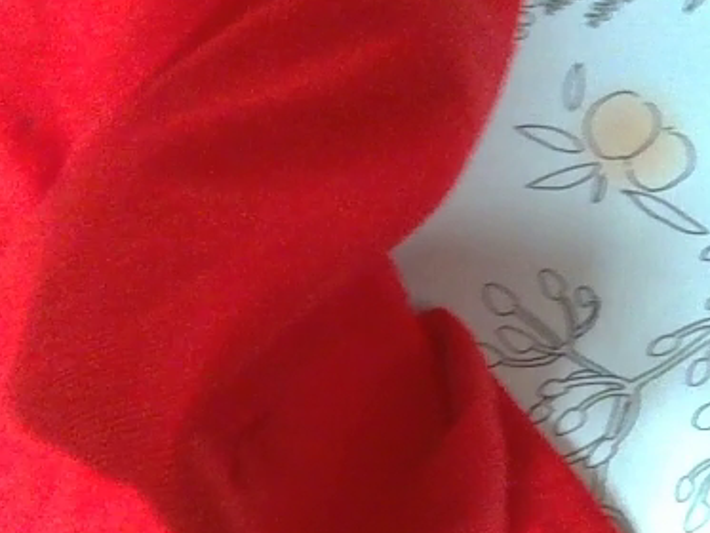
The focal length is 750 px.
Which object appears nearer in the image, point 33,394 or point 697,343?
point 33,394

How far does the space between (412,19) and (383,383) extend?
0.053m

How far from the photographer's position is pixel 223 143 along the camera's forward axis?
0.082m

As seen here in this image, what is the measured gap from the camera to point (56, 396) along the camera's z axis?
7.7 cm

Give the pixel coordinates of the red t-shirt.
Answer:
(122, 242)

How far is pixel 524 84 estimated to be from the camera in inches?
4.66

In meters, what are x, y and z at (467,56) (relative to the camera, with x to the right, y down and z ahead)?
(0.013, -0.025, 0.091)

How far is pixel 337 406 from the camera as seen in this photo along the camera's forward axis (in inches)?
4.26

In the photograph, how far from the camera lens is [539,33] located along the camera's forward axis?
0.117m

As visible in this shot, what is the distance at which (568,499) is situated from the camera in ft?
0.386

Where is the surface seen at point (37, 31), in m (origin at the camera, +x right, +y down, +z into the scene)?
(-0.056, -0.041, 0.134)

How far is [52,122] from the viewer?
0.448ft

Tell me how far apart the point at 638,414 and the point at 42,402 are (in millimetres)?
88

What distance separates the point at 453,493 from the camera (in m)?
0.106

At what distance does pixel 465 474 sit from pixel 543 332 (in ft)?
0.090

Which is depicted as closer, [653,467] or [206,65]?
[206,65]

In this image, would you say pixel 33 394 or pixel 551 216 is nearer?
pixel 33 394
